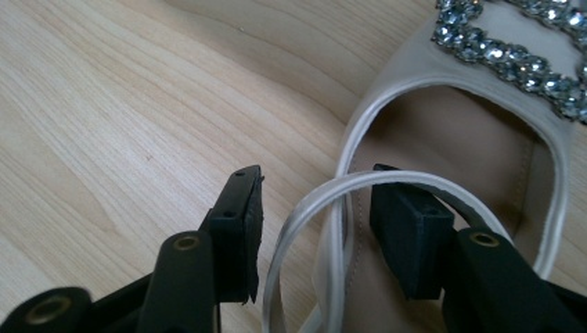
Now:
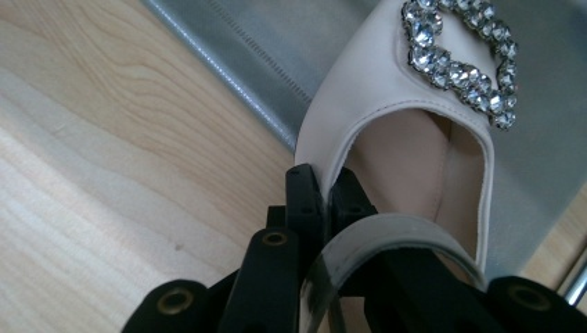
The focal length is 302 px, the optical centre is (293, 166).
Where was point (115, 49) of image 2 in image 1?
out of view
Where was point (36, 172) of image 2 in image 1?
out of view
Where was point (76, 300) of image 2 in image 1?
[159, 91]
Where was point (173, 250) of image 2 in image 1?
[237, 35]
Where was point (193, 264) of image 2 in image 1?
[258, 45]
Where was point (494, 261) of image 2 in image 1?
out of view
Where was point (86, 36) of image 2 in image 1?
out of view
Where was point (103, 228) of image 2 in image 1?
[170, 24]
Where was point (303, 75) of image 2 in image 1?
out of view
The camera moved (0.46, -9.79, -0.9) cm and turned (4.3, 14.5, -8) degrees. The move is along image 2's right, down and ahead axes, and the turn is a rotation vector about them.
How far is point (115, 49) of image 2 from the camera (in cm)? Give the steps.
In image 1: out of view, so can't triangulate
Estimated depth ≈ 15.3 cm
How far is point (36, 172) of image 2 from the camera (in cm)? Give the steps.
In image 1: out of view, so can't triangulate
Estimated depth ≈ 14.0 cm
